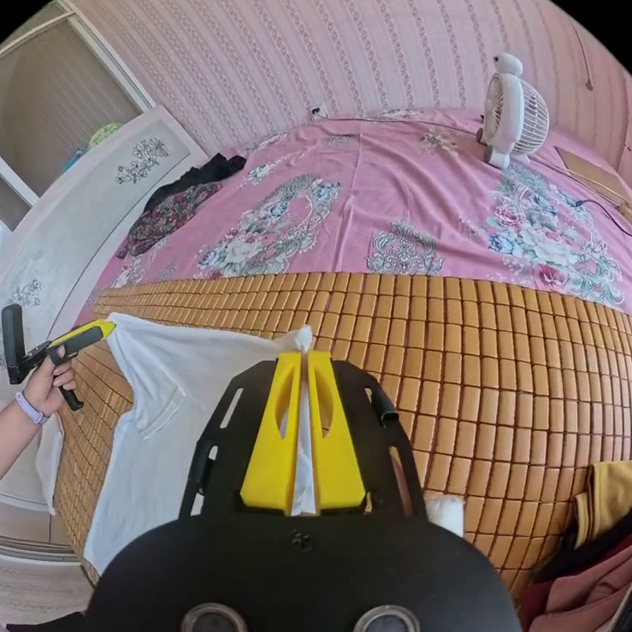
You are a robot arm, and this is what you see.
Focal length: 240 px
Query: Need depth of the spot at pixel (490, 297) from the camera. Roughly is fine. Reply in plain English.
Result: Around 264 mm.
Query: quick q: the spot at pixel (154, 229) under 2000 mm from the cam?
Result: Yes.
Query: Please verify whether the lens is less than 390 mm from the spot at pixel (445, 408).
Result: Yes.
